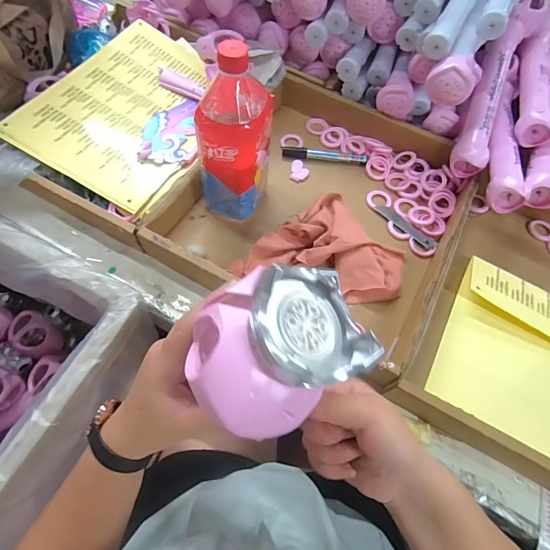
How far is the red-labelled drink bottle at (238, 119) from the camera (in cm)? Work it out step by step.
Edges: (239, 40), (222, 217)
True size across the line of sight ~ 21.4 cm
Size in the image = sqrt((239 - 222)**2 + (217 - 40)**2) = 178 px
Focal length ~ 370 px
Distance from the camera = focal length * true size / size in the image = 370 * 21.4 / 178 = 44.5 cm
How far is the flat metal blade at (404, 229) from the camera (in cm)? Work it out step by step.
Edges: (375, 205), (434, 248)
True size across the line of sight ~ 10.4 cm
Size in the image = sqrt((434 - 375)**2 + (248 - 205)**2) = 73 px
Distance from the camera = focal length * true size / size in the image = 370 * 10.4 / 73 = 52.7 cm
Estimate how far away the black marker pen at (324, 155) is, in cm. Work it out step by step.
Edges: (281, 152), (367, 159)
True size across the line of sight ~ 13.6 cm
Size in the image = sqrt((367 - 281)**2 + (159 - 152)**2) = 86 px
Distance from the camera = focal length * true size / size in the image = 370 * 13.6 / 86 = 58.5 cm
